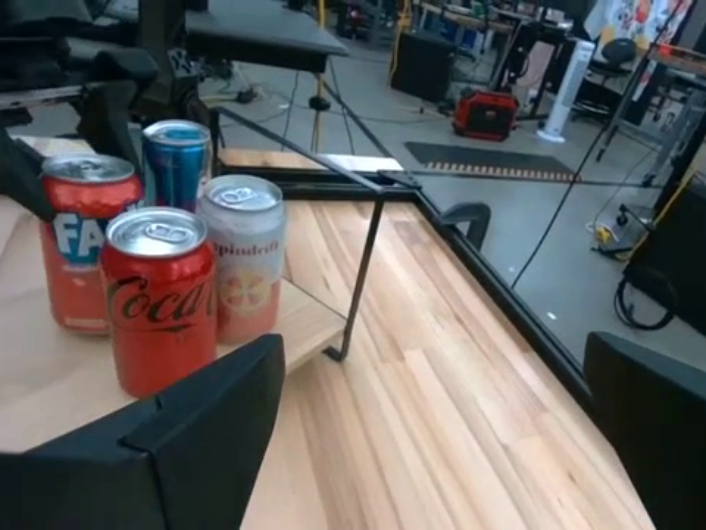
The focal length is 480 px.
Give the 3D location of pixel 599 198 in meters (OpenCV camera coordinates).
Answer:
(1.884, -0.511, 3.469)

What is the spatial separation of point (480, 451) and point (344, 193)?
1.524ft

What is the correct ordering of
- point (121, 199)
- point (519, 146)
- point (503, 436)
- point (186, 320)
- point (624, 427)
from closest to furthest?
point (624, 427) < point (186, 320) < point (121, 199) < point (503, 436) < point (519, 146)

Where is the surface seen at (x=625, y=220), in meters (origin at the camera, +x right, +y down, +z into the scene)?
(1.861, -0.306, 3.076)

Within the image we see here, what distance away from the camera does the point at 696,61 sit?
279.6 cm

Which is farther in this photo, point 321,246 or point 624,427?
point 321,246

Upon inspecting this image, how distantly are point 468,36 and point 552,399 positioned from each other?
5165 mm

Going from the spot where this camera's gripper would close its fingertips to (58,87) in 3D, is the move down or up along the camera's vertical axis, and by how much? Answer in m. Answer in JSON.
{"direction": "up", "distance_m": 0.144}

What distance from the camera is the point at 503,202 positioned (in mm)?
3091

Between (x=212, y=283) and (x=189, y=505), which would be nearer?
(x=189, y=505)

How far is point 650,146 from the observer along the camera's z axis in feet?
14.364

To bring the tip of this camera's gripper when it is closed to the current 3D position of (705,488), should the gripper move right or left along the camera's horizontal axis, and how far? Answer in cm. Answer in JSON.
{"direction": "right", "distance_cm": 3.3}

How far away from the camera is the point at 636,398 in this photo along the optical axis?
0.082m

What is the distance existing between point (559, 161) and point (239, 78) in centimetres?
286.1

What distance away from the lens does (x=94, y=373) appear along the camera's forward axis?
14.08 inches

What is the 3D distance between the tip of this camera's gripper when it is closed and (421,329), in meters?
0.423

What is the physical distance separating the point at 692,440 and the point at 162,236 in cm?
28.0

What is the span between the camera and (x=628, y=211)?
3.043 meters

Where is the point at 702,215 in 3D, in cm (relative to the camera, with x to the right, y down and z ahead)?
(157.8, -22.3, 200.1)

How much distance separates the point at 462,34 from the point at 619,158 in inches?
80.28

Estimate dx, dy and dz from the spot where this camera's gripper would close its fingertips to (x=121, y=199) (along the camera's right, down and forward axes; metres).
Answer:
(-0.174, -0.063, 0.225)

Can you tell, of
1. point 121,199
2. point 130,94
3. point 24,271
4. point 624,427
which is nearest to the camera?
point 624,427

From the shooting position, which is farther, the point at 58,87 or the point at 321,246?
the point at 321,246

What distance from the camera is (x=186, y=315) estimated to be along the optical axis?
303 mm

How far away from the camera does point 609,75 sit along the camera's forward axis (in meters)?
4.843

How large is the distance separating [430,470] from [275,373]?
12.56 inches

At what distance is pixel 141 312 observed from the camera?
0.288 metres
